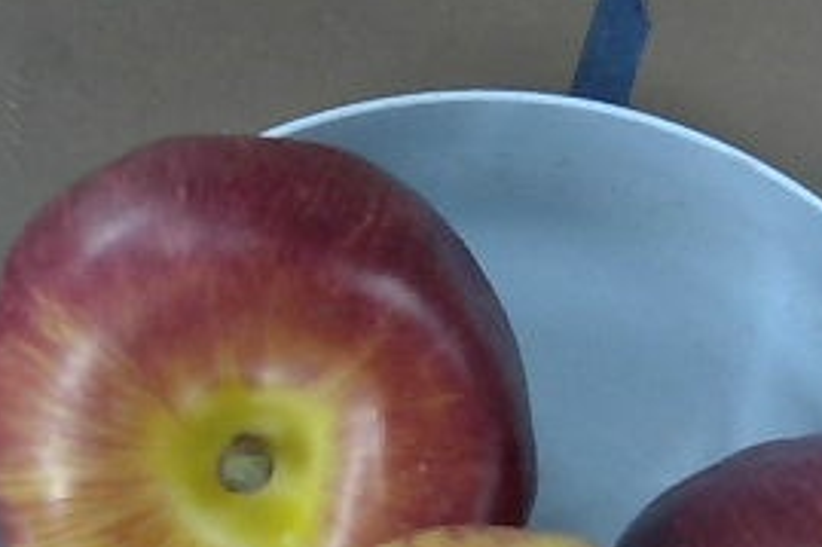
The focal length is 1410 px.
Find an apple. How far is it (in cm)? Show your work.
Pixel: (249, 371)
Endpoints: (2, 543), (464, 244)
Size in the image = √((464 - 2)² + (543 - 244)²) = 550 px
True size ≈ 6.9 cm
Distance from the camera = focal length · true size / size in the image = 1410 · 6.9 / 550 = 17.7 cm
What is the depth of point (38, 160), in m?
0.236
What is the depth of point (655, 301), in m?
0.237
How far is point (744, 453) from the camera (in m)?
0.206
